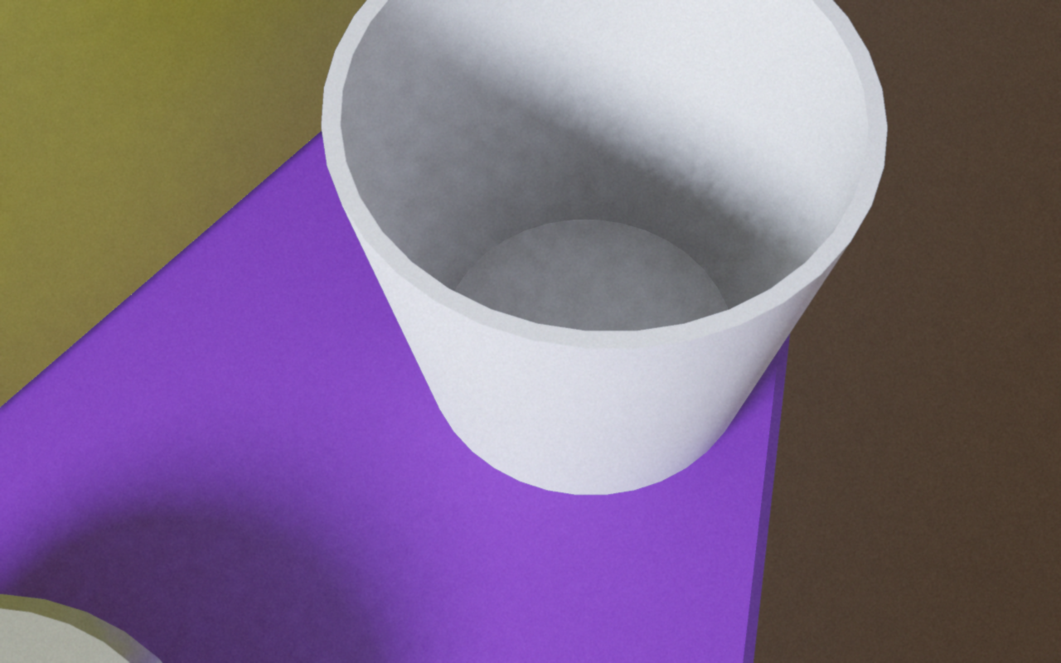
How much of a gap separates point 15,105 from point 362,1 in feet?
0.292

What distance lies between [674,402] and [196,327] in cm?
11.1

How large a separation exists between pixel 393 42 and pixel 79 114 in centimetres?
5.6

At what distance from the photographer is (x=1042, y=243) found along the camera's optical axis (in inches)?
58.26

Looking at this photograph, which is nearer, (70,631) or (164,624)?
(70,631)

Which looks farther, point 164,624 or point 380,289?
point 380,289

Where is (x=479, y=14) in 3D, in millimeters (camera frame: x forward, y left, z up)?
(316, 9, 57)

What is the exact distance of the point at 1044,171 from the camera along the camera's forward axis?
4.983 feet

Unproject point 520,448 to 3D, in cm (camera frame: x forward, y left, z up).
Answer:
(31.6, 0.2, -2.1)

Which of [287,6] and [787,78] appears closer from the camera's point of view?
[787,78]

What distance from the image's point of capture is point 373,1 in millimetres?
297

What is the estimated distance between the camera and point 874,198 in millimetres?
1503

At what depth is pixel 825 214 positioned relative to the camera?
299 millimetres

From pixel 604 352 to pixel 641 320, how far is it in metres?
0.087

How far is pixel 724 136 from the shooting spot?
0.332 meters

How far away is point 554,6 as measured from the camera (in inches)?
12.65

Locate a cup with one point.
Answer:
(600, 210)

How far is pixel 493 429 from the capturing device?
313mm
